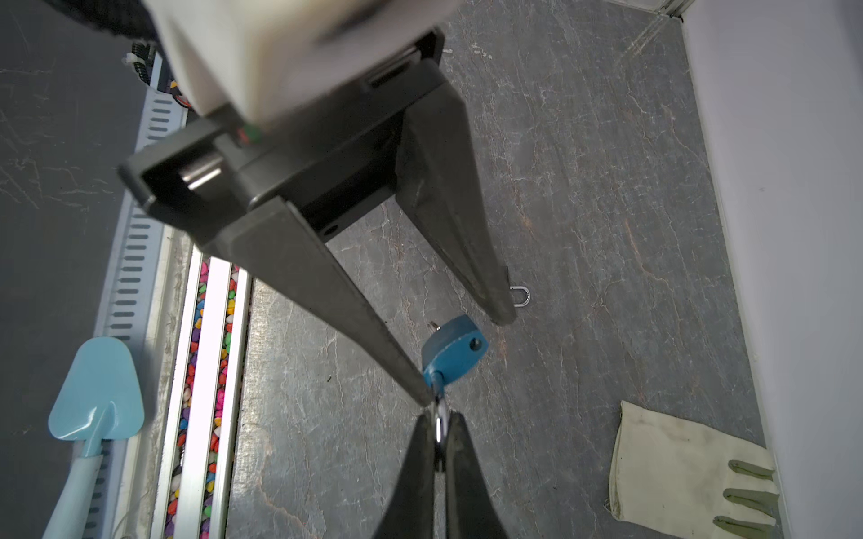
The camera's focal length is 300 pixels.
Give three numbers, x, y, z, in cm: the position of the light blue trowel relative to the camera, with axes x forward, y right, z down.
[27.9, -31.2, 13.1]
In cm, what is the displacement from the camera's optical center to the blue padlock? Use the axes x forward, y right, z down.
[10.3, 0.6, 2.9]
